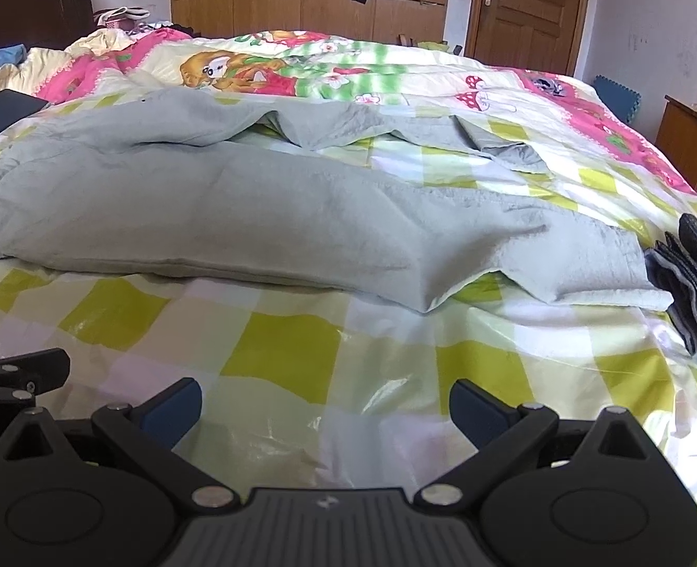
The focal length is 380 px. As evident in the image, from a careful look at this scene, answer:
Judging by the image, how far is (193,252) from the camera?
0.26 m

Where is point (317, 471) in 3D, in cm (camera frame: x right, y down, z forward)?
(-1.2, 7.6, 14.4)

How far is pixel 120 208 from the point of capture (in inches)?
11.65

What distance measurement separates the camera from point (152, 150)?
37.0 cm

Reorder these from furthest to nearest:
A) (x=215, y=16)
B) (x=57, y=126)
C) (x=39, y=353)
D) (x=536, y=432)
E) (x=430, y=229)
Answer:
(x=215, y=16), (x=57, y=126), (x=430, y=229), (x=39, y=353), (x=536, y=432)

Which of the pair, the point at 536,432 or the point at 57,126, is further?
the point at 57,126

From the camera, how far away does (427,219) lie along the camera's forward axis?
12.91 inches

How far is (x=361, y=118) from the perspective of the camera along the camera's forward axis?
448 millimetres

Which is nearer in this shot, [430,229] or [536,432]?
[536,432]

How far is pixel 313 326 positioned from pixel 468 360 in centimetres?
8.9

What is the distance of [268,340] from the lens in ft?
0.67

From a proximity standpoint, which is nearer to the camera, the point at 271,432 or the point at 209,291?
the point at 271,432

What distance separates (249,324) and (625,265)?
1.082ft

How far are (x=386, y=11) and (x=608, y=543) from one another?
7.900ft

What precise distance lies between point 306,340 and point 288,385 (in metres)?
0.04

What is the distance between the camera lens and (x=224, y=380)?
0.564 feet

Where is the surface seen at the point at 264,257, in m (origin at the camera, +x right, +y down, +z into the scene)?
(-0.057, -0.018, 0.259)

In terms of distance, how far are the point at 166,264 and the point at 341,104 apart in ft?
1.14

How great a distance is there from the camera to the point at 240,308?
8.80 inches

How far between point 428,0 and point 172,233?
225.5 centimetres

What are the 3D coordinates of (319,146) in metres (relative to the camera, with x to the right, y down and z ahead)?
(-0.031, -0.151, 0.411)

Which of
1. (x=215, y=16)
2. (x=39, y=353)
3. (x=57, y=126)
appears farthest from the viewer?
(x=215, y=16)

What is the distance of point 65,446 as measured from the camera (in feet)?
0.18
